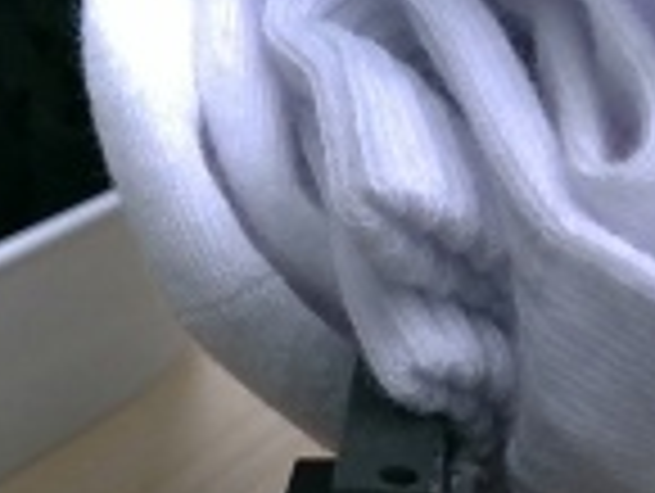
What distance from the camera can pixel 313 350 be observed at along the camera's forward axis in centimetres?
9.5

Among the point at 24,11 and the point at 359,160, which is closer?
the point at 359,160

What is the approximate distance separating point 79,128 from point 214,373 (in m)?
0.077

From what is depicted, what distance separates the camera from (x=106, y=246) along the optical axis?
15.3 centimetres

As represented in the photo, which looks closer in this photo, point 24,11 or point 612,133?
point 612,133

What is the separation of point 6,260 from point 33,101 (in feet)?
0.115

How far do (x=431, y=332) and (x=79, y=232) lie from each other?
0.242ft

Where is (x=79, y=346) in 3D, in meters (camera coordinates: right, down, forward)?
(-0.042, 0.018, 0.175)

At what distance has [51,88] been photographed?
16.4 cm

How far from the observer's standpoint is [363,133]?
83 millimetres

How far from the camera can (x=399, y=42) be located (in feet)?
0.299

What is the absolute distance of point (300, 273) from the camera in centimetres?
9.4

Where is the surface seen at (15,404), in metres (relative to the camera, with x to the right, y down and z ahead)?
(-0.053, 0.028, 0.176)

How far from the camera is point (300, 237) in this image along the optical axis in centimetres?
9.2

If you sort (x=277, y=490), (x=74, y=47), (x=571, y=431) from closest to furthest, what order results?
(x=571, y=431) < (x=74, y=47) < (x=277, y=490)

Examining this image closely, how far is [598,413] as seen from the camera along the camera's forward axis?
3.03 inches

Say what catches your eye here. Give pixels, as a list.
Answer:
- rolled white sock (490, 178)
